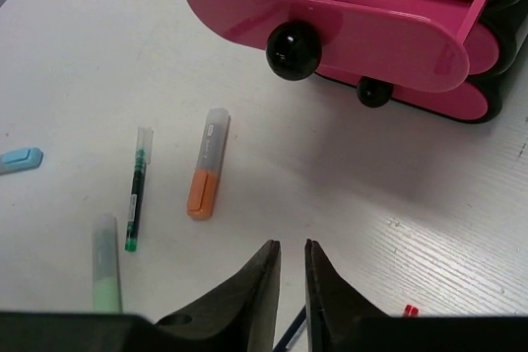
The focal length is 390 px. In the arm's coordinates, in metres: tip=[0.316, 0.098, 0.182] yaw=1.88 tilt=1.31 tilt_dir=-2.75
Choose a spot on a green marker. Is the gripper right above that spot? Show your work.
Green marker: pixel (105, 275)
Where the gripper would land: (363, 313)
Gap right in the image ≈ -0.242 m
Gap up in the image ≈ 0.041 m
Image right, in the arm's axes = (cos(yaw), sin(yaw)) = (cos(1.88), sin(1.88)) = (-0.304, 0.953)
Image up, in the arm's axes = (-sin(yaw), cos(yaw)) = (-0.953, -0.304)
Move = gap right × image right + gap up × image up = -0.242 × (-0.304, 0.953) + 0.041 × (-0.953, -0.304) = (0.034, -0.243) m
Goal = tip + move = (0.316, 0.098) + (0.034, -0.243) = (0.350, -0.145) m
Length of the move = √(0.034² + (-0.243)²) = 0.245 m
Lined up (within 0.02 m)? 0.245 ≥ 0.02, so no
